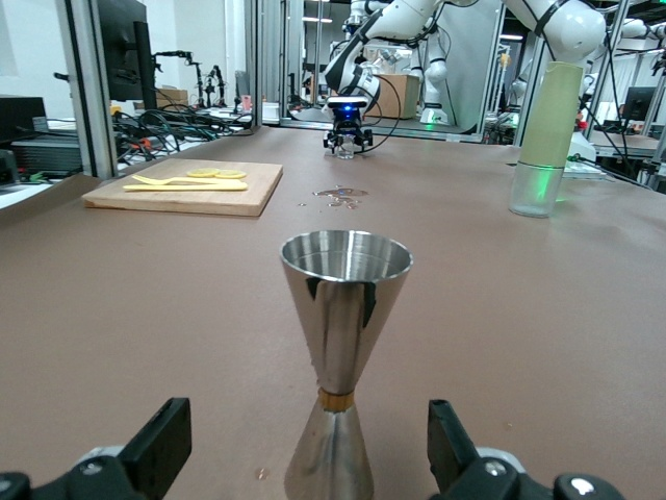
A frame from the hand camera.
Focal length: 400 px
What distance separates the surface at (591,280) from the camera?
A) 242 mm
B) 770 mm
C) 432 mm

C

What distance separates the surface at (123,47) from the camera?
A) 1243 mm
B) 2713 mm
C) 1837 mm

A

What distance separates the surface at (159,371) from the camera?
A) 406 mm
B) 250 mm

B

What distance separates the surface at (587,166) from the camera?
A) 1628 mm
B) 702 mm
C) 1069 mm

C

